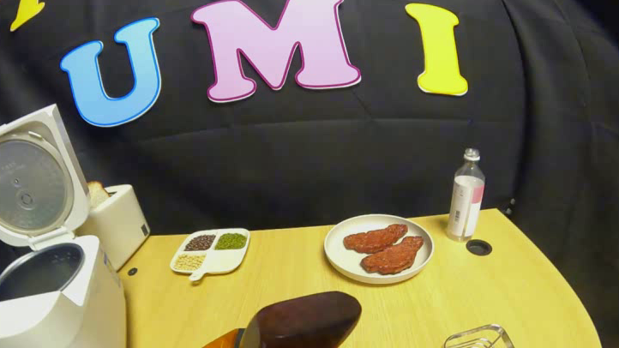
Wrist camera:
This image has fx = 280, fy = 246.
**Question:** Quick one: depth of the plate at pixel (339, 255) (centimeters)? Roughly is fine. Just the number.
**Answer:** 47

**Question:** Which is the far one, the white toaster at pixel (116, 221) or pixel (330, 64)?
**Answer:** pixel (330, 64)

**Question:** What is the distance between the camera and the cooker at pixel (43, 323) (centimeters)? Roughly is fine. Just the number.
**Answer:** 12

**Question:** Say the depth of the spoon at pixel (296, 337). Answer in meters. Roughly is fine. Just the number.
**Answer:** 0.06

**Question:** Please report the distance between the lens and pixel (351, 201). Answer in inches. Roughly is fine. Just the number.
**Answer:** 28

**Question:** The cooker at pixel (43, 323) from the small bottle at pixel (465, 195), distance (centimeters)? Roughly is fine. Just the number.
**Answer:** 64

